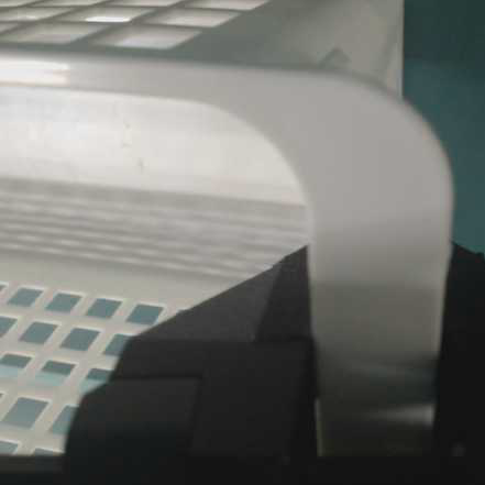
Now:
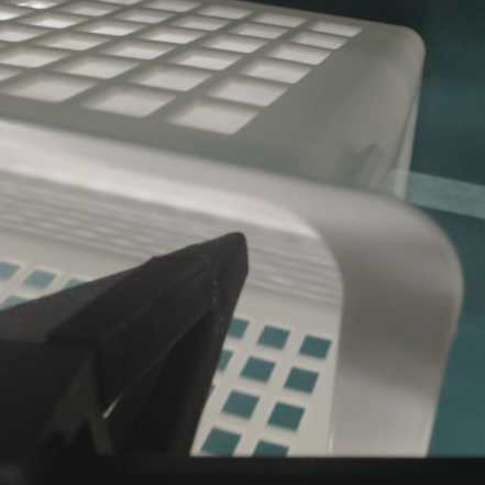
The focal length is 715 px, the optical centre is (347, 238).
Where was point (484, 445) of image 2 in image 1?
out of view
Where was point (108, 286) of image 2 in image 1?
on the gripper
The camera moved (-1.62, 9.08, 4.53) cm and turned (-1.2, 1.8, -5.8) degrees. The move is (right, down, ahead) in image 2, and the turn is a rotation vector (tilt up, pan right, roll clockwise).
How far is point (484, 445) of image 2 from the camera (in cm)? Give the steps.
Match in image 1: out of view, so can't triangulate
Estimated depth ≈ 28.5 cm
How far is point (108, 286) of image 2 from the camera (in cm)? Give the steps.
Match in image 1: it moves with the camera, so can't triangulate
Estimated depth ≈ 10.9 cm
